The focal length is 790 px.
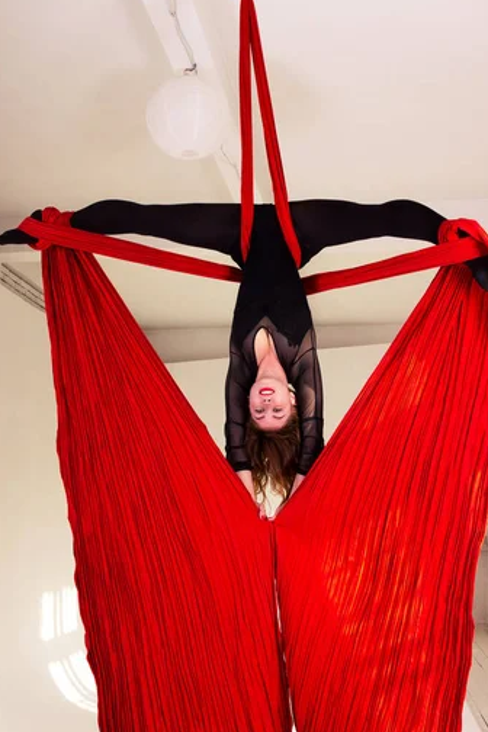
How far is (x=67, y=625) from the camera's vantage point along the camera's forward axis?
4811 millimetres

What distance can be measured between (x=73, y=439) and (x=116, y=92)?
6.24 ft

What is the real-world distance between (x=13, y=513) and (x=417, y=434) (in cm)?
315

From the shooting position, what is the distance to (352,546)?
4.24 feet

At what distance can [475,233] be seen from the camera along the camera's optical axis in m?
1.32

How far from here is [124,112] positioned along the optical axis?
305 cm

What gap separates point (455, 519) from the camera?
4.24 feet

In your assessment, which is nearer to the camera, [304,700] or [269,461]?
[304,700]

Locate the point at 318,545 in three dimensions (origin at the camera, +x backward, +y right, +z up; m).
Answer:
(-1.28, 0.12, -0.30)

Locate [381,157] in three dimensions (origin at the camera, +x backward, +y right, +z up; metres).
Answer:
(-3.48, 0.61, 0.92)

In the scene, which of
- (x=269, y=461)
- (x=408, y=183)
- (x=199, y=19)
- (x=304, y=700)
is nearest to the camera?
(x=304, y=700)

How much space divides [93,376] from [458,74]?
205 cm

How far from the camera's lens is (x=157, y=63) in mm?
2754

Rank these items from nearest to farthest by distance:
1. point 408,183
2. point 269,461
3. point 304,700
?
point 304,700, point 269,461, point 408,183

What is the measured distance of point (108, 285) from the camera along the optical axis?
4.86 ft

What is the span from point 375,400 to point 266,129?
508 mm

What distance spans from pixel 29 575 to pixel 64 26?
2.84m

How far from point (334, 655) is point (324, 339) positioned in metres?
5.35

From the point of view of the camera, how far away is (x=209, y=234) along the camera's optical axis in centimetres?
144

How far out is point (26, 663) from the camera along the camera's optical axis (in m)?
4.09

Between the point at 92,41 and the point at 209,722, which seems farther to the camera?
the point at 92,41

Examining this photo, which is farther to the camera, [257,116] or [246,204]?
[257,116]

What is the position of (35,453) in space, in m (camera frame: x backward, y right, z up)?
(-4.39, -1.16, -0.49)
